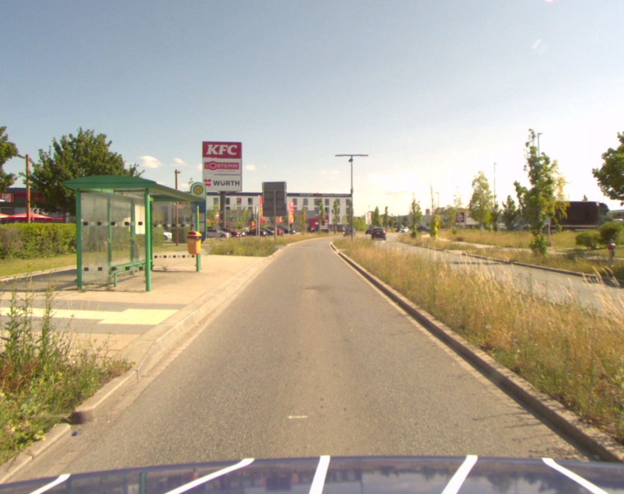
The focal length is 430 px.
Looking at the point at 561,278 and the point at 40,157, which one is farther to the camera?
the point at 40,157

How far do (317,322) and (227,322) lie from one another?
1.71 m

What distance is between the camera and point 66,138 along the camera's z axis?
23448mm

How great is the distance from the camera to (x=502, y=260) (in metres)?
20.7

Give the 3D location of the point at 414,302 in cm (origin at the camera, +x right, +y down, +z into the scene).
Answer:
(199, 105, 826)

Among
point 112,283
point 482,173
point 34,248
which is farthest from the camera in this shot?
point 482,173

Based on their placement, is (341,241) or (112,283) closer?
(112,283)

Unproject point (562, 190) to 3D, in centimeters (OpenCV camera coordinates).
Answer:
(1855, -420, 3131)

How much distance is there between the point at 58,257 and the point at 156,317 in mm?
14729

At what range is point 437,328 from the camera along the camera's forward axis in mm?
6780

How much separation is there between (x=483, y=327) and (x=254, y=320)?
4.13 m

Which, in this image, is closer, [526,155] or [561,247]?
[526,155]

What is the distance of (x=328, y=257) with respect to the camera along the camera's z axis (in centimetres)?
2397

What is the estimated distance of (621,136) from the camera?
23.2m

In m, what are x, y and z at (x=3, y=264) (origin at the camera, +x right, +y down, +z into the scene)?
(-11.03, 0.63, 15.96)

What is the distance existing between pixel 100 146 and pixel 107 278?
16536 millimetres

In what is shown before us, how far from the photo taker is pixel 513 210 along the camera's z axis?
54229 millimetres

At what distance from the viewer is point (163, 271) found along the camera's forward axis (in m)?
14.3

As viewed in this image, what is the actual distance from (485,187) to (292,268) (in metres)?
32.8

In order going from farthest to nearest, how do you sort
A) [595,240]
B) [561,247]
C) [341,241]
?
1. [341,241]
2. [561,247]
3. [595,240]

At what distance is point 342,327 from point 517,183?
52.9 ft

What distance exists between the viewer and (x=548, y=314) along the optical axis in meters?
7.25

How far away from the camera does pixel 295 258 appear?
2313 cm
